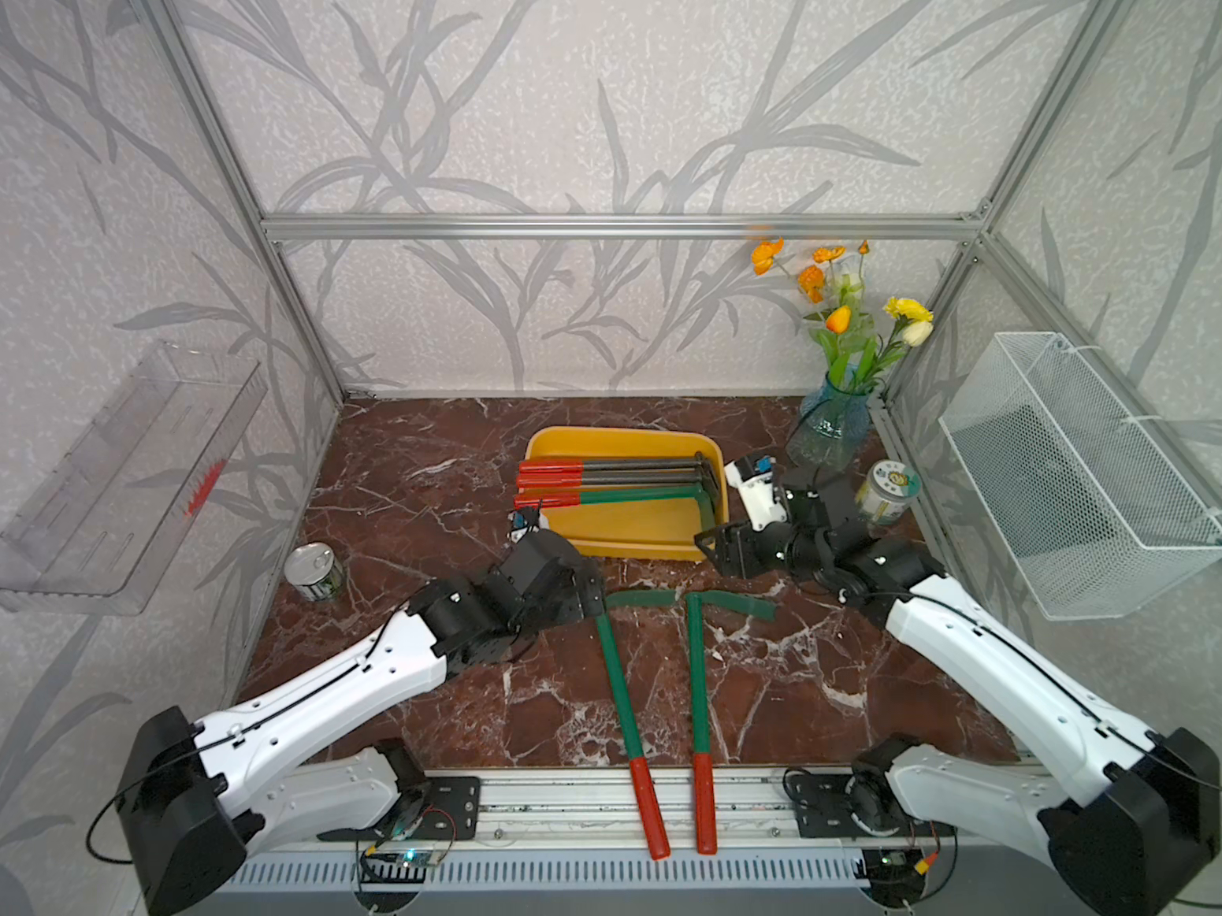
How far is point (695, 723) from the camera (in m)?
0.805
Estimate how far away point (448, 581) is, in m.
0.553
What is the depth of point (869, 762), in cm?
66.2
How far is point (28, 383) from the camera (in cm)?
59.2
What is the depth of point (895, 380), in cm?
123.0
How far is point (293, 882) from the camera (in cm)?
70.6
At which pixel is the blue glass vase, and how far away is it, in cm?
(830, 428), 101.9 cm
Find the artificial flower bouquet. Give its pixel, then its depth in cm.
(856, 350), 96.6 cm
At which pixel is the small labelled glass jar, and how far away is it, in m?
(885, 493), 0.976 m
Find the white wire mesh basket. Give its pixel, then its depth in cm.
(1110, 538), 61.4 cm
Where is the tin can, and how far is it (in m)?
(312, 568), 0.919 m
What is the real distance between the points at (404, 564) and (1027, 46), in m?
1.191
